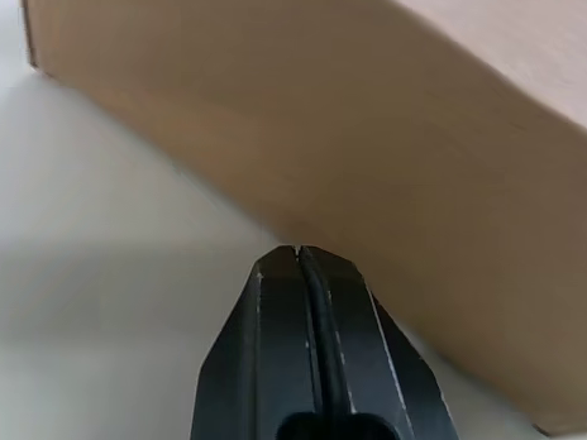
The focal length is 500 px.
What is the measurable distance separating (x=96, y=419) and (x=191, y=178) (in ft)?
0.168

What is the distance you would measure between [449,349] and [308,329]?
0.143 feet

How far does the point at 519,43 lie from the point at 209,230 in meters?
0.063

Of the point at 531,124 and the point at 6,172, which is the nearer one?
the point at 531,124

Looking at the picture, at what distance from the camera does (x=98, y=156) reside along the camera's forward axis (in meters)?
0.103

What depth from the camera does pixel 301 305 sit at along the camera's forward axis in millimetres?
70

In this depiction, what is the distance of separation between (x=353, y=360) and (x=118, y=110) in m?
0.077

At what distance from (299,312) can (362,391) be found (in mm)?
14

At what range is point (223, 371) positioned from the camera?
0.204 ft

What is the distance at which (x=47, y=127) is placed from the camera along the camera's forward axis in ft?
0.341

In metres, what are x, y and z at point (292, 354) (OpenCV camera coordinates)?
(0.000, 0.017, 0.063)

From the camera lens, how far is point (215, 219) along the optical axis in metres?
0.103

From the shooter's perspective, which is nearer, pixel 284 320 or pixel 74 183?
pixel 284 320

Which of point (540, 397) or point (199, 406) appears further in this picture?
point (540, 397)

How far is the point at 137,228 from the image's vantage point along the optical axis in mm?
97

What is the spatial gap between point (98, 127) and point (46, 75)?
2.0 cm

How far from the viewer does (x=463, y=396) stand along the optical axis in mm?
99

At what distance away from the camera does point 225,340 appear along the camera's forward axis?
0.219ft

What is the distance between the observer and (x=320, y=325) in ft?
0.223

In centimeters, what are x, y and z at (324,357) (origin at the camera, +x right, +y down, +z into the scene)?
(0.4, 1.8, 6.4)

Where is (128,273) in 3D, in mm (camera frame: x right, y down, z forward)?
(-31, 10, 91)
